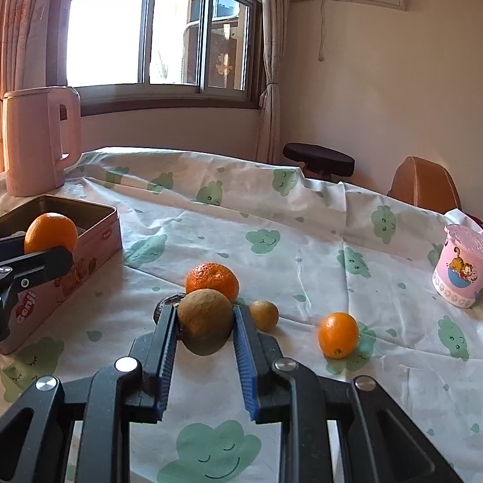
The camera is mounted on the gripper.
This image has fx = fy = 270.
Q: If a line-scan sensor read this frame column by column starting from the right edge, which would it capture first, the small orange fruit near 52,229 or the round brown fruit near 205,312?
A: The round brown fruit.
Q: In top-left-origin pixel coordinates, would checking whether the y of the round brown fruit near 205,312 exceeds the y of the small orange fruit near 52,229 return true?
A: Yes.
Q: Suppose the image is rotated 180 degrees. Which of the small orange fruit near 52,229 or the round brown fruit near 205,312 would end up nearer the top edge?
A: The round brown fruit.
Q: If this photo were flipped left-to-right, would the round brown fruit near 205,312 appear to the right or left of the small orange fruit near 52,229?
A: Left.
